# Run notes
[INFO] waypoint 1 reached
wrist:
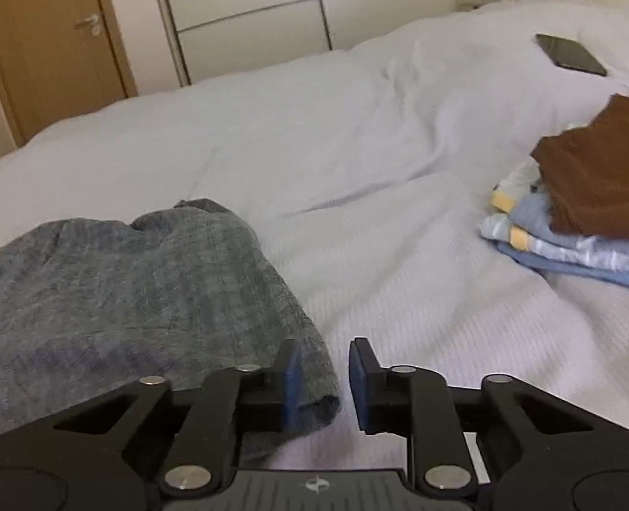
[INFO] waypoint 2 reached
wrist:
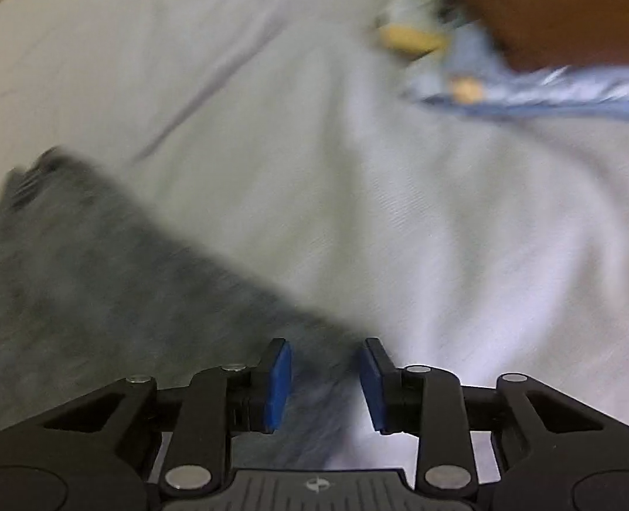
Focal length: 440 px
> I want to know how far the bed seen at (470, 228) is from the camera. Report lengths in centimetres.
15.6
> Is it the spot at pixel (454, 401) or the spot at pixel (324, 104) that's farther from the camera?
spot at pixel (324, 104)
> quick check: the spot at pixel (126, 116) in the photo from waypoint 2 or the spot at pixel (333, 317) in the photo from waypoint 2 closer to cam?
spot at pixel (333, 317) in the photo from waypoint 2
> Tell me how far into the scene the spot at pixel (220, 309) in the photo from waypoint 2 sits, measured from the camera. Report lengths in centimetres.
16.6
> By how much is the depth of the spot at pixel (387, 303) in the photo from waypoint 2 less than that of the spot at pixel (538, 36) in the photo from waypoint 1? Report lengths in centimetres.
40.5
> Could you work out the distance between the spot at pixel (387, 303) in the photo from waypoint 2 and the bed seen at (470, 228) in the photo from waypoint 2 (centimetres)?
4.2
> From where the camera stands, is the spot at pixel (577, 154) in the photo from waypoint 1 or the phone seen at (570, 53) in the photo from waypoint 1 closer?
spot at pixel (577, 154) in the photo from waypoint 1
